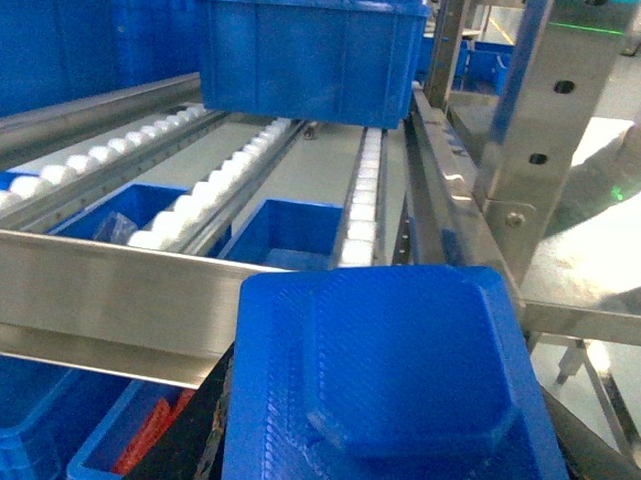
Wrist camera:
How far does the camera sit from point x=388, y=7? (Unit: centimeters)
58.9 centimeters
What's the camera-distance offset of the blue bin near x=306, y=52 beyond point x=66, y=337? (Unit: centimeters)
34.9 centimeters
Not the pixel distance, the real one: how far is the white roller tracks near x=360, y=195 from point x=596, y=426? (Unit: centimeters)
118.6 centimeters
